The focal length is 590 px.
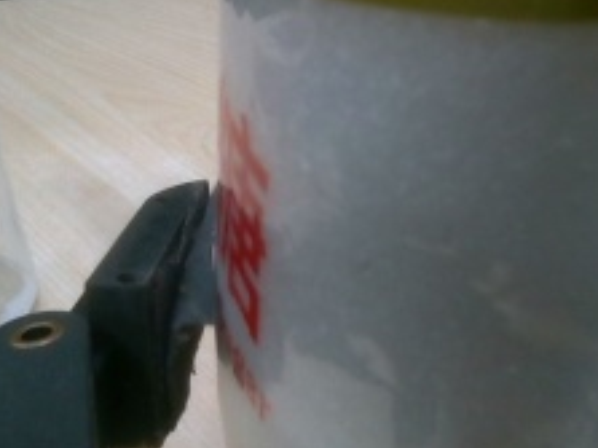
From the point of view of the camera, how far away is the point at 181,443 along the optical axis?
0.162 metres

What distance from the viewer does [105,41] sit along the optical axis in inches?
17.88

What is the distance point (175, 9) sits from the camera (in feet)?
1.762

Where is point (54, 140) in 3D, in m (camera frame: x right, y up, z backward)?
(-0.132, 0.045, -0.313)

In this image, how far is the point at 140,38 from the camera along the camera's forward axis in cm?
46.0

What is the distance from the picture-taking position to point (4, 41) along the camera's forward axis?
44.9cm

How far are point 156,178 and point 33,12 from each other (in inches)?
13.50

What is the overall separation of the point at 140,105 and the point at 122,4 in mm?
248

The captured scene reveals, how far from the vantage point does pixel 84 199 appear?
0.264 m

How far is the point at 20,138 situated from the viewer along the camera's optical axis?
1.034 feet

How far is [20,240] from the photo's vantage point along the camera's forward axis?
190 millimetres

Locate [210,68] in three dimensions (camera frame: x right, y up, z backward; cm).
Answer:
(-6.3, 11.1, -41.0)

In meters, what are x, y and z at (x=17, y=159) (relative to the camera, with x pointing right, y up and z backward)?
(-0.144, 0.033, -0.296)

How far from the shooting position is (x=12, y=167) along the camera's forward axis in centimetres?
28.9

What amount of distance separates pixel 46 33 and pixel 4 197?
1.132 ft

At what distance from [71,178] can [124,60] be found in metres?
0.172
